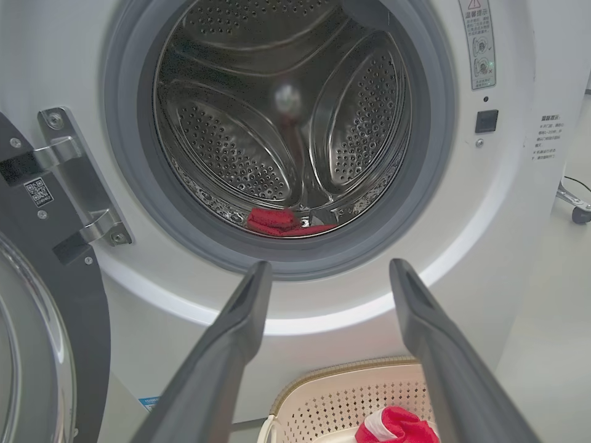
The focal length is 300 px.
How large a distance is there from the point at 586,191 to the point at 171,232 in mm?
1361

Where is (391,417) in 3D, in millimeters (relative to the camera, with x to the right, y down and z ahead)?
(135, 280, 419)

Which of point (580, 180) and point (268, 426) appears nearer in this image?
point (268, 426)

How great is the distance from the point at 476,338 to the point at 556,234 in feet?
2.173

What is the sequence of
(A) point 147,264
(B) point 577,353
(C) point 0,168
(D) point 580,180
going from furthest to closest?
(D) point 580,180
(B) point 577,353
(A) point 147,264
(C) point 0,168

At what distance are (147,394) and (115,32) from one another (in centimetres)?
42.9

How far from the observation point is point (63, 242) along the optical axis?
0.839 feet

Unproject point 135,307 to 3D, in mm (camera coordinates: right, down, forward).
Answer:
(-175, 95, 347)

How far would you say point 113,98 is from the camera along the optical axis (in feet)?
0.843

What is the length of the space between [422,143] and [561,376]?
1.693ft

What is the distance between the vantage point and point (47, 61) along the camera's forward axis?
0.792 feet

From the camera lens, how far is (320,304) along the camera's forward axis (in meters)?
0.382

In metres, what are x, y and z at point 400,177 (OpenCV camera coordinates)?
(0.115, -0.048, 0.324)

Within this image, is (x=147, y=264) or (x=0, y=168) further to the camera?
(x=147, y=264)

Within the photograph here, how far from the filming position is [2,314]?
200 mm

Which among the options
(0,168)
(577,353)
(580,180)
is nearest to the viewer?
(0,168)

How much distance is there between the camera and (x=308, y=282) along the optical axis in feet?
1.207

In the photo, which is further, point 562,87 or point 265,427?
point 265,427

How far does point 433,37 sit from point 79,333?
0.379 m

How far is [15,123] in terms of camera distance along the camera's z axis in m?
0.249

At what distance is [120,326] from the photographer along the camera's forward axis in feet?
1.183

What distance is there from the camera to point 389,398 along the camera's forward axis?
426mm

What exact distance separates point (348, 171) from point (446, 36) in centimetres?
16.7
